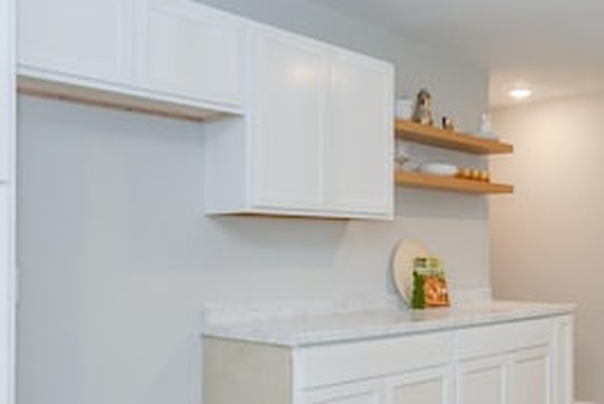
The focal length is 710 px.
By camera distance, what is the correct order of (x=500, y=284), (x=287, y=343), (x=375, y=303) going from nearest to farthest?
(x=287, y=343) → (x=375, y=303) → (x=500, y=284)

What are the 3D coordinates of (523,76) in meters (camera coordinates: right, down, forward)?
(1.44, -0.82, 4.52)

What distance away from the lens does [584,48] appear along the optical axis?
3871 millimetres

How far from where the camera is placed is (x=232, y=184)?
9.38ft

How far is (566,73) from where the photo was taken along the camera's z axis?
442 centimetres

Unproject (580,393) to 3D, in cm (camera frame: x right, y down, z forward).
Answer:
(199, 138, 478)

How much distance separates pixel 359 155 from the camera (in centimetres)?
317

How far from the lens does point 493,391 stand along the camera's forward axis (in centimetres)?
325

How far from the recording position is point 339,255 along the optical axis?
11.4 ft

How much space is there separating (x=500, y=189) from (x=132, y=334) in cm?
227

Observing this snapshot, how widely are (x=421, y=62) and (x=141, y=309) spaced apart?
210cm

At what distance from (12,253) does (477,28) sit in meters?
2.56

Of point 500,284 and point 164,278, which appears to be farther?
point 500,284

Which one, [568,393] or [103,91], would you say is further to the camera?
[568,393]

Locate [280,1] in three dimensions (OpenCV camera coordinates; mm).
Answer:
(-71, -886, 3324)

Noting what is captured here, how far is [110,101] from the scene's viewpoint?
2.68 m

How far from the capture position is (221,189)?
115 inches

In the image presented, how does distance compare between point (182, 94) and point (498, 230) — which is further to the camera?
point (498, 230)

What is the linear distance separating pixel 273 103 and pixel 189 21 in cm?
42

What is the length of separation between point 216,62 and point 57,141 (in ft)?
1.96

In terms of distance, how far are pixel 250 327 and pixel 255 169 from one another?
613 mm

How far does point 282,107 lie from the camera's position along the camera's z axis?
2891 millimetres

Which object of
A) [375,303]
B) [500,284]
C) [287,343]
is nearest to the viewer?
[287,343]
